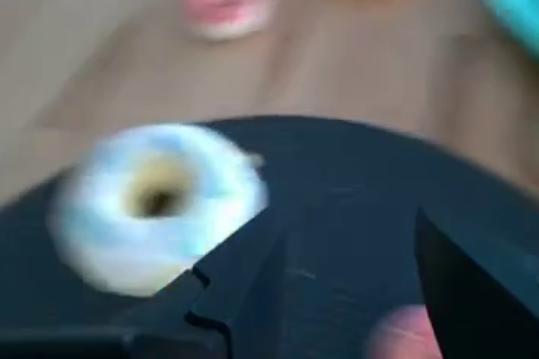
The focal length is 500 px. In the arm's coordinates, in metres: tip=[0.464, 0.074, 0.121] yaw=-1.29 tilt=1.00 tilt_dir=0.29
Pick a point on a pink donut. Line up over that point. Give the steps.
Pink donut: at (403, 353)
Going straight down, the gripper lands at: (340, 351)
Offset right in the picture ≈ 0.021 m
Offset up in the picture ≈ -0.007 m
Picture right, in the arm's axes = (cos(yaw), sin(yaw)) = (cos(-1.29), sin(-1.29)) = (0.277, -0.961)
Picture up, in the arm's axes = (-sin(yaw), cos(yaw)) = (0.961, 0.277)
Move = offset right * picture right + offset up * picture up = 0.021 * (0.277, -0.961) + (-0.007) * (0.961, 0.277) = (-0.001, -0.022) m
Target = tip + move = (0.464, 0.074) + (-0.001, -0.022) = (0.463, 0.052) m
Distance to move = sqrt((-0.001)^2 + (-0.022)^2) = 0.022 m
Lined up before moving (within 0.02 m)? 0.022 >= 0.02, so no
